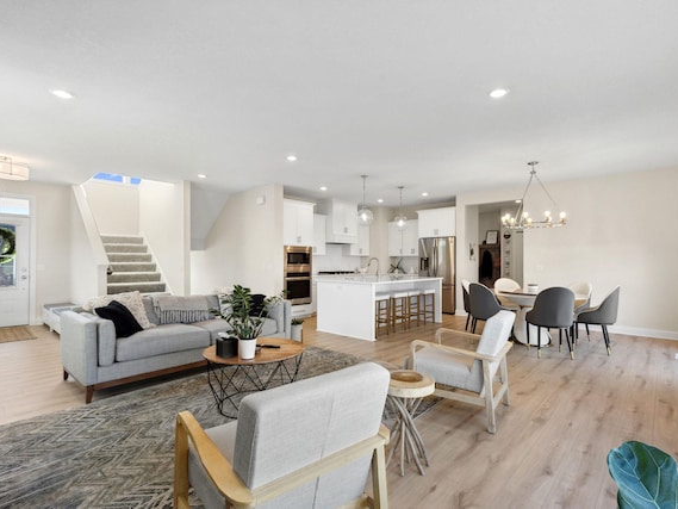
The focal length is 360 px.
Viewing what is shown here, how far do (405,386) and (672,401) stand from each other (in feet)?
9.11

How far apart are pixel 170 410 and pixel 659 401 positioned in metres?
4.18

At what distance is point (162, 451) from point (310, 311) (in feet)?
18.0

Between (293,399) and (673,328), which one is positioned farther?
(673,328)

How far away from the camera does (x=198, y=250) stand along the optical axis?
8518mm

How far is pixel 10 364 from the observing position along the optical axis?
4192mm

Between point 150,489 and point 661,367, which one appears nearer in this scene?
point 150,489

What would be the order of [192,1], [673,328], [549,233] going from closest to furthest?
[192,1], [673,328], [549,233]

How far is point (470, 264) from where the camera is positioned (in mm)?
7798

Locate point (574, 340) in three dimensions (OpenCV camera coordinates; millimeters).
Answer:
(3243, 1179, 4924)

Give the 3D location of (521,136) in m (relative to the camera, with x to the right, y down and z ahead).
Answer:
(2.04, -1.32, 4.01)

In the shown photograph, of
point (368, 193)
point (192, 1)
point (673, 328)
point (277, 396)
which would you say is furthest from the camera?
point (368, 193)

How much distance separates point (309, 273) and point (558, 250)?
4.75 metres

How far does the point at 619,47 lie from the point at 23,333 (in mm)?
8236

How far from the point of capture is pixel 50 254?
22.5 ft

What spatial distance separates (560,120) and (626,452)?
12.0 ft

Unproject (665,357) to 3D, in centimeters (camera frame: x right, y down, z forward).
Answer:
(411, 129, 450)

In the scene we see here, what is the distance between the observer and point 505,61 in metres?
2.50

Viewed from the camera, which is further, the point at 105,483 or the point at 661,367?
the point at 661,367

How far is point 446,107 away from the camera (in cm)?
327

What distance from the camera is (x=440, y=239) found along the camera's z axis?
806cm

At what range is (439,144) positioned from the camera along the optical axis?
4.35 metres

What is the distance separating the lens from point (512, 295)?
210 inches
